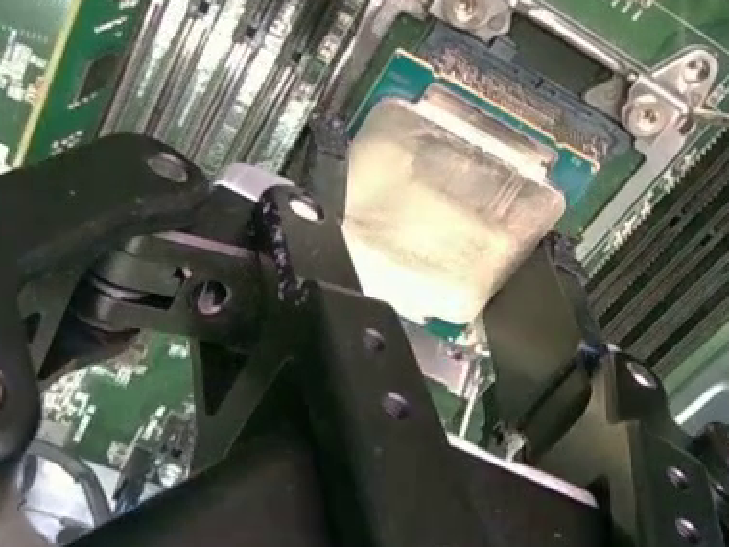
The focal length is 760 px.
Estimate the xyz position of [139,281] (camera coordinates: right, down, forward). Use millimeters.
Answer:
(-29, 1, 100)

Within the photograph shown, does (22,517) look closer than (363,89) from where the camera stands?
Yes

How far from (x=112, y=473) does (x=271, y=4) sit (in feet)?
0.514

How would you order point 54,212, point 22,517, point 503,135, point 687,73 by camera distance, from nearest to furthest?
point 22,517, point 54,212, point 503,135, point 687,73

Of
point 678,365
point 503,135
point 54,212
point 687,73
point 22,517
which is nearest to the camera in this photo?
point 22,517

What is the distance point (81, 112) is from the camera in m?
0.150

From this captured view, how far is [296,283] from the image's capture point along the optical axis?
96 mm

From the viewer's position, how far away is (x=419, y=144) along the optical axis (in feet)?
0.451

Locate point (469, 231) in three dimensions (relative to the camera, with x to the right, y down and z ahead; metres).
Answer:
(0.020, -0.008, 0.148)

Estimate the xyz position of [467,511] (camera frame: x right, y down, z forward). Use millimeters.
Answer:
(10, 22, 70)

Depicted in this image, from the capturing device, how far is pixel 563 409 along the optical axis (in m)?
0.121

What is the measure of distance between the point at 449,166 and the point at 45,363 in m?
0.078

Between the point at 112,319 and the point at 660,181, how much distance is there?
12.9cm

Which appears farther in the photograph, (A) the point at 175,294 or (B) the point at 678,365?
(B) the point at 678,365

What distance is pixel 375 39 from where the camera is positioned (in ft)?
0.512

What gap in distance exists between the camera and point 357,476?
69 millimetres

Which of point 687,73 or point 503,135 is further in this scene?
point 687,73

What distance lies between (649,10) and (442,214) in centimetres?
6.0

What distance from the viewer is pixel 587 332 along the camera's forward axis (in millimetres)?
128

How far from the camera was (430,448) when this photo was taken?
2.98 inches

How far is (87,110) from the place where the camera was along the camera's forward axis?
0.152 metres

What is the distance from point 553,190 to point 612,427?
0.053 metres

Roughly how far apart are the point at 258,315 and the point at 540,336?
0.056 meters
